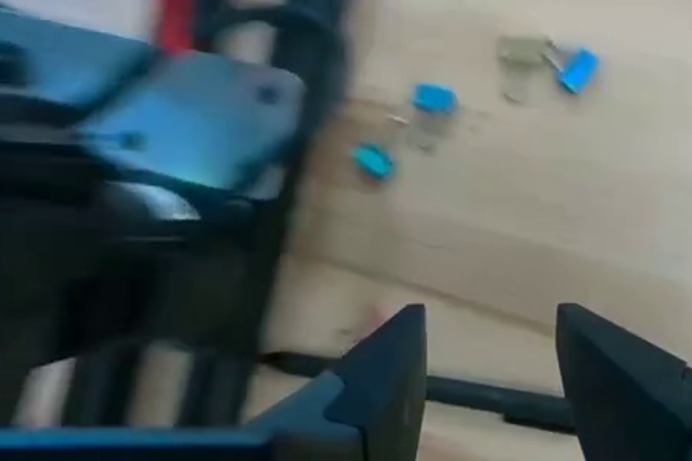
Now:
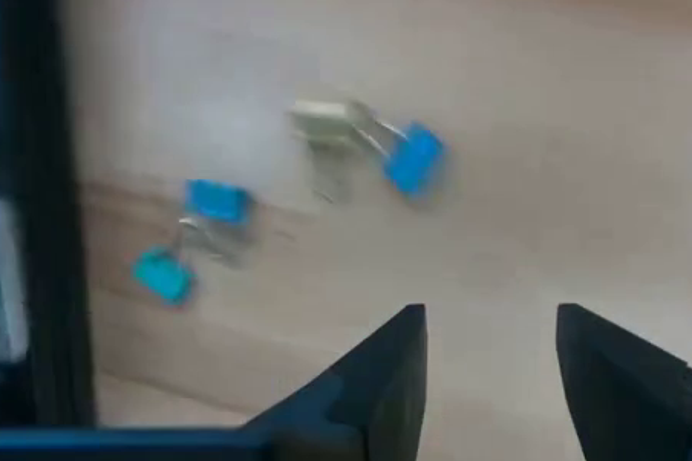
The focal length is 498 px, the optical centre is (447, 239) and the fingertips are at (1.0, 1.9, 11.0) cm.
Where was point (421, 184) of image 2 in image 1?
[583, 88]
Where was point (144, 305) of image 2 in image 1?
[346, 189]
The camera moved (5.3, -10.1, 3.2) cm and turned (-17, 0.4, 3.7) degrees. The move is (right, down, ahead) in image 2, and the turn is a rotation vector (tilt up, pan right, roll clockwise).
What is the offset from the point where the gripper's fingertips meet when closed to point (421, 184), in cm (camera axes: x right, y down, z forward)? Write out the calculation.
In image 1: (583, 88)
Lens distortion: small
Corrected for the turn = (583, 88) rotated by (17, -0.4, -3.7) degrees = (583, -105)
Parallax in y = -105 - 184 = -289 px
Pixels from centre = -105 - 239 = -344 px
Depth = (focal length * move down - pixels from centre * move ahead) / parallax = (498 * (-10.1) - (-344) * 3.2) / (-289) = (-5029.8 - (-1100.8)) / (-289) = -3929 / (-289) = 13.6 cm
Right of the camera = (x - centre x) * depth / focal length = (421 - 447) * 13.6 / 498 = -0.7 cm
Down from the camera = (y - centre y) * depth / focal length = (184 - 239) * 13.6 / 498 = -1.5 cm
Offset = (right, down, depth) - fingertips = (-0.7, -1.5, 13.6) - (1.0, 1.9, 11.0) = (-1.7, -3.4, 2.6) cm
Between the fingers? no
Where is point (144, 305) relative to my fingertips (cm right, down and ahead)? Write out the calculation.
In image 1: (346, 189)
Lens distortion: small
Corrected for the turn = (346, 189) rotated by (17, -0.4, -3.7) degrees = (326, 38)
Parallax in y = 38 - 305 = -267 px
Pixels from centre = 38 - 239 = -201 px
Depth = (focal length * move down - pixels from centre * move ahead) / parallax = (498 * (-10.1) - (-201) * 3.2) / (-267) = (-5029.8 - (-643.2)) / (-267) = -4386.6 / (-267) = 16.4 cm
Right of the camera = (x - centre x) * depth / focal length = (144 - 447) * 16.4 / 498 = -10.0 cm
Down from the camera = (y - centre y) * depth / focal length = (305 - 239) * 16.4 / 498 = 2.2 cm
Offset = (right, down, depth) - fingertips = (-10.0, 2.2, 16.4) - (1.0, 1.9, 11.0) = (-11.0, 0.3, 5.4) cm
Between the fingers? no
